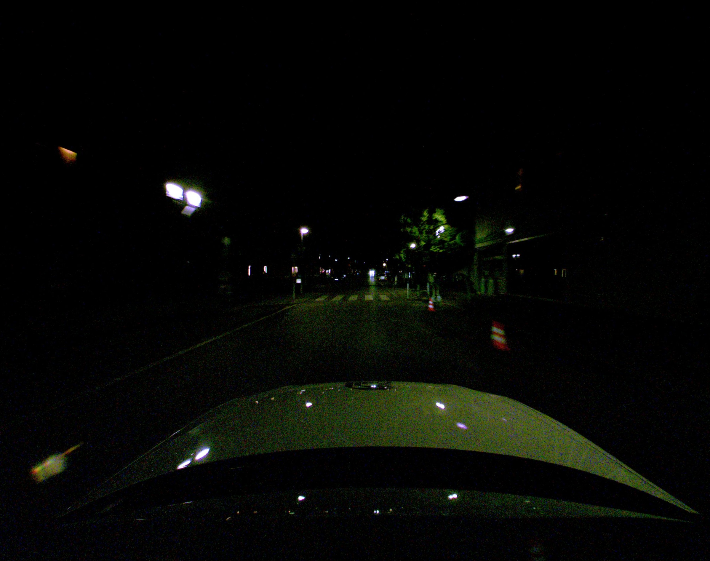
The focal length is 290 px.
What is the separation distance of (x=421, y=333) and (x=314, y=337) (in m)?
2.74

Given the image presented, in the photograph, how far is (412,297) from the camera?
59.5 ft

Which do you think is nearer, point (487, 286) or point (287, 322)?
point (287, 322)

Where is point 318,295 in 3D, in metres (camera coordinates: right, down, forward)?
(-2.65, 1.09, 20.93)

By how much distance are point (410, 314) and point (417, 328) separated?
2659 mm

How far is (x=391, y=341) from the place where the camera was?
6.63m

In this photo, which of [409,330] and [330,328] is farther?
[330,328]

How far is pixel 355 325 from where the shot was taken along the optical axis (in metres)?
8.78

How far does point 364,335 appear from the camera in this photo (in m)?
7.26

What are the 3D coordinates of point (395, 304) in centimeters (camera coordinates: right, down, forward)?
(198, 118, 1410)

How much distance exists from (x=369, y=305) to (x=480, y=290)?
915 cm

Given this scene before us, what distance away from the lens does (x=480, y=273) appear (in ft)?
60.1

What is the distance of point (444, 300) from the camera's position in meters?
15.3

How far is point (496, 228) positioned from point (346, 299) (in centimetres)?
965

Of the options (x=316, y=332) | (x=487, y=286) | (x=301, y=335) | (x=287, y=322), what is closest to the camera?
(x=301, y=335)

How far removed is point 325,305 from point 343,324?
5285 mm

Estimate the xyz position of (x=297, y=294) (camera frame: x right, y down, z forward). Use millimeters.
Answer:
(-4411, 1044, 22441)

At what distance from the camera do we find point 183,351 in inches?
237

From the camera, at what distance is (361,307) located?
1292cm

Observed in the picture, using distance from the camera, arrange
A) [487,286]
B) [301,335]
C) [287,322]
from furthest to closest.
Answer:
[487,286], [287,322], [301,335]

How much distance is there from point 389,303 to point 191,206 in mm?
9741

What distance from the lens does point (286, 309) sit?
12.8 metres

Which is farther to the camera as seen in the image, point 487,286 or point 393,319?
point 487,286
